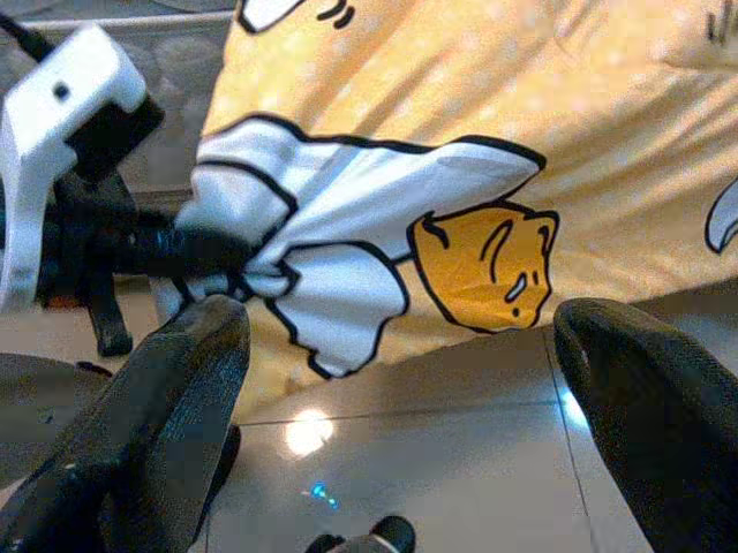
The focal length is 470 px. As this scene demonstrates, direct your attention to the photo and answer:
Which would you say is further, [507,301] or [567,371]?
[507,301]

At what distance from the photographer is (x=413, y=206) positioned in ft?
0.961

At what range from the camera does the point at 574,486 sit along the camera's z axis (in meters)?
0.675

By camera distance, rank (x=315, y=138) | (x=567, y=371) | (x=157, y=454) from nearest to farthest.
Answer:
1. (x=157, y=454)
2. (x=567, y=371)
3. (x=315, y=138)

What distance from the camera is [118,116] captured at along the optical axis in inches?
6.24

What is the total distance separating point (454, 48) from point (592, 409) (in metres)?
0.261

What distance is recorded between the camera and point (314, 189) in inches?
10.62

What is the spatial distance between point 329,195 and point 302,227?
24mm

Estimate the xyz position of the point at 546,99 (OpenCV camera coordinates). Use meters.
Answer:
(0.116, -0.112, 0.301)

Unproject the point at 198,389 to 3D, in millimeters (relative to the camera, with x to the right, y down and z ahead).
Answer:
(-27, 19, 72)

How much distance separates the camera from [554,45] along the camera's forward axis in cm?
30.8

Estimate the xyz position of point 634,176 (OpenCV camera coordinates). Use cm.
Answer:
(21.2, -7.6, 36.6)

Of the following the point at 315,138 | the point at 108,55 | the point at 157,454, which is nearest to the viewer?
the point at 157,454

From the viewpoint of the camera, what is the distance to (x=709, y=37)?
32.5cm

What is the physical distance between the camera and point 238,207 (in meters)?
0.256

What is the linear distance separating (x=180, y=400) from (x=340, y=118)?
237 millimetres

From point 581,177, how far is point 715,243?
8.15 inches

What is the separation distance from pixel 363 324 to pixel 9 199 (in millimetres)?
212

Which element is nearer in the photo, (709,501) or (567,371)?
(709,501)

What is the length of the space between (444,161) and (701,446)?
0.791ft

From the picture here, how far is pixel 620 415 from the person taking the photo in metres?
0.080

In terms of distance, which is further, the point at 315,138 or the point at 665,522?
the point at 315,138

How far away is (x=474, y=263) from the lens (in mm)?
358
